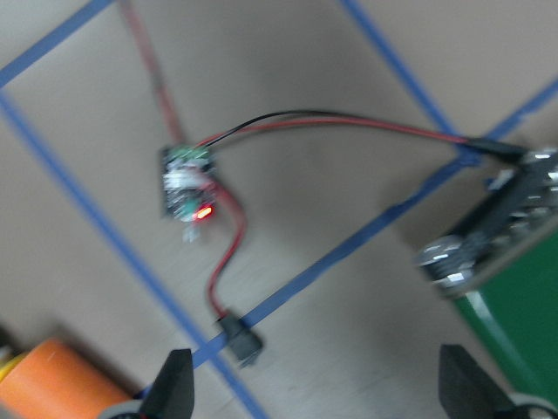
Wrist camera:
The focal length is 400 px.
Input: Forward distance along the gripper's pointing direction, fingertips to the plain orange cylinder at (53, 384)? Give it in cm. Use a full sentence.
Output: The fingertips would draw even with the plain orange cylinder at (53, 384) after a forward move of 8.6 cm.
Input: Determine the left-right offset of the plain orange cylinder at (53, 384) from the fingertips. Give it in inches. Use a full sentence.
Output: The sideways correction needed to align the end effector with the plain orange cylinder at (53, 384) is 6.2 in to the left.
